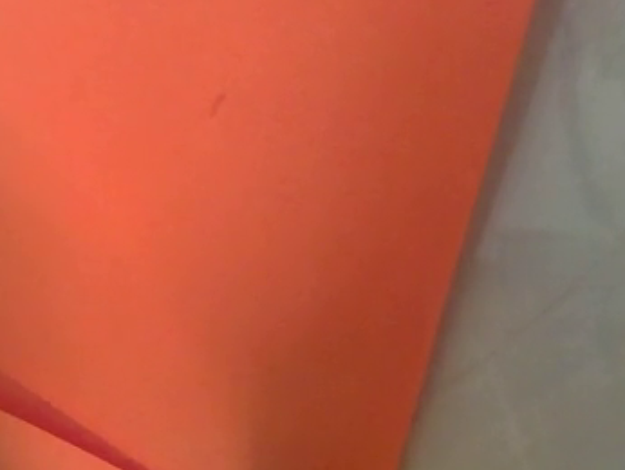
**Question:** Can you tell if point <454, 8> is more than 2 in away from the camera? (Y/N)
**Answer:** Y

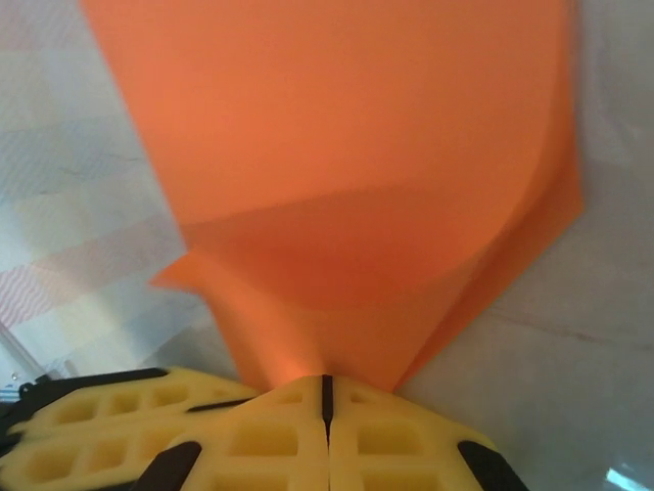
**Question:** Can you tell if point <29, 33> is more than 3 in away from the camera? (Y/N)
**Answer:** Y

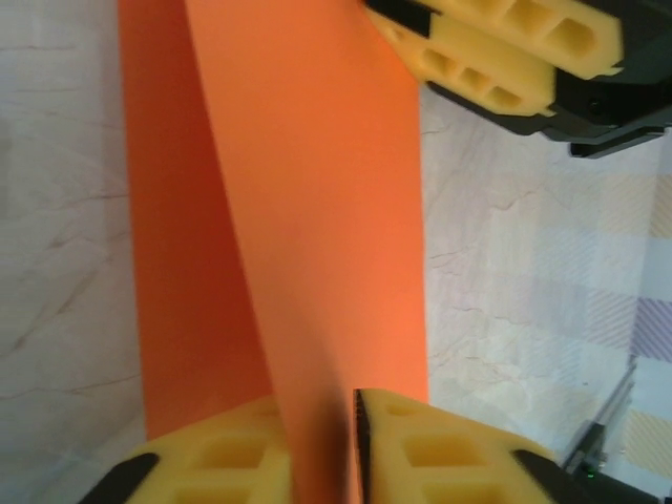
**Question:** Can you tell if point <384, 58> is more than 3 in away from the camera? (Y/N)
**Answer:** Y

